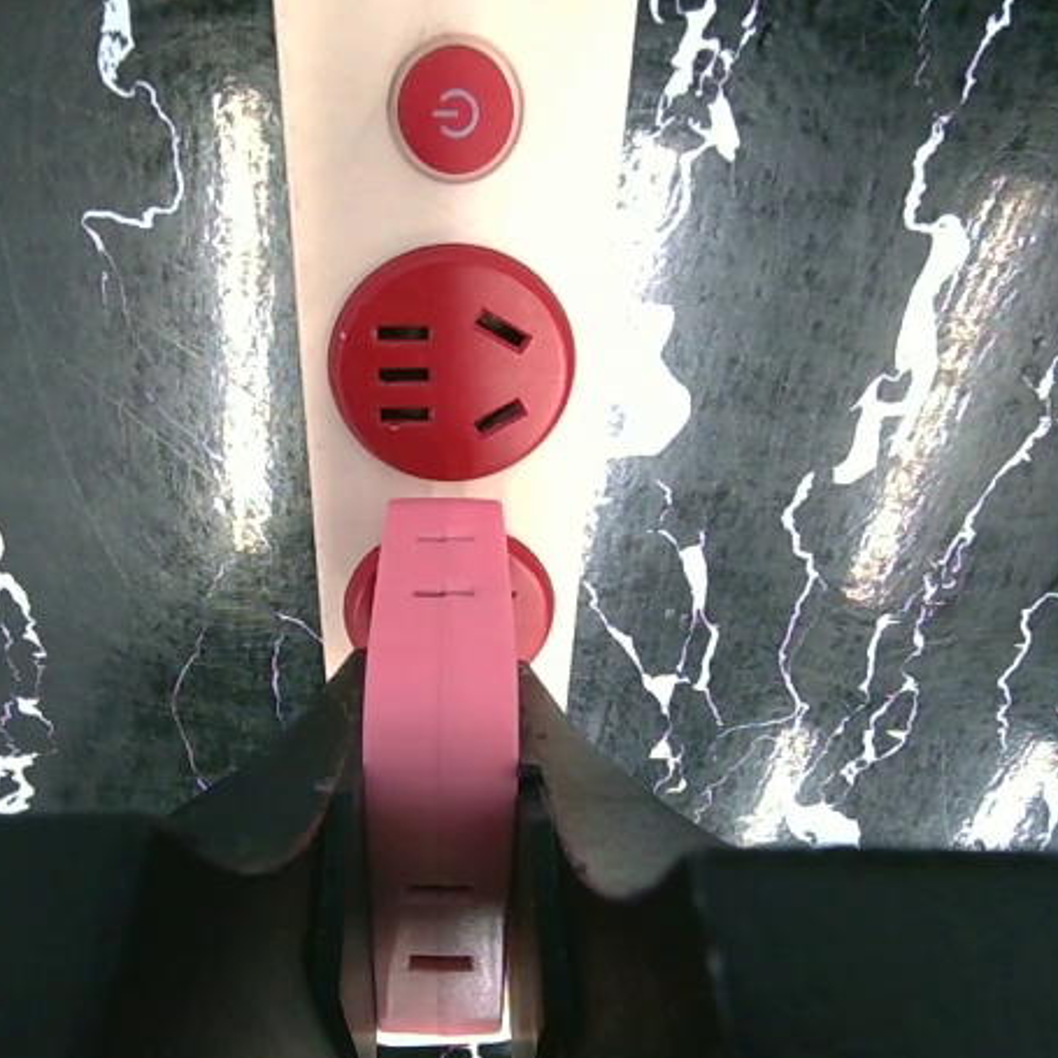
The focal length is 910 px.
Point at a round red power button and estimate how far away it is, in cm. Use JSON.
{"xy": [452, 110], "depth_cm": 11.9}
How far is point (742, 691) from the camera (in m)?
0.21
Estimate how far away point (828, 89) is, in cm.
14.5
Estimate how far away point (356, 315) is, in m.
0.13
